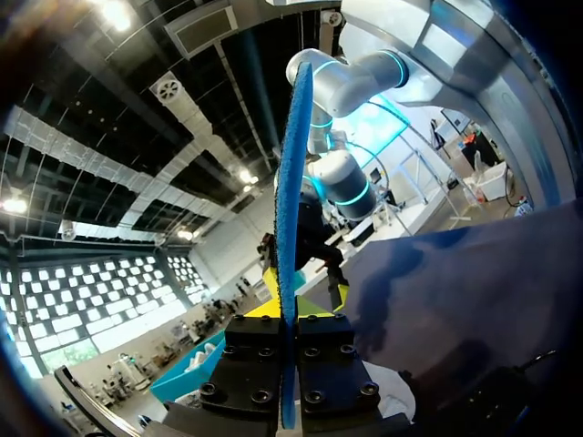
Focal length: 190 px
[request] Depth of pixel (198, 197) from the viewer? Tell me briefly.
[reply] Somewhere near 22.8 feet.
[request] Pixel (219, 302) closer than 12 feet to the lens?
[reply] Nope
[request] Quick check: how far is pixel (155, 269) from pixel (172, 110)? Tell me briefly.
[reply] ~22.3 feet
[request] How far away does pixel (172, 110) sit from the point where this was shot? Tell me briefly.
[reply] I'd say 12.8 feet.
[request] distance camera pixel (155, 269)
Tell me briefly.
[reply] 23.3 feet.
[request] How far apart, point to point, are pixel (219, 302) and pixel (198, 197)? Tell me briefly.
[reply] Somewhere around 14.6 feet.
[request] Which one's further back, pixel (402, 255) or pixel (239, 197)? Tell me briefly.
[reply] Pixel (239, 197) lies farther out.
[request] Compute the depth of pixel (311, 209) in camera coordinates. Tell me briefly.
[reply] Close to 1.1 feet.
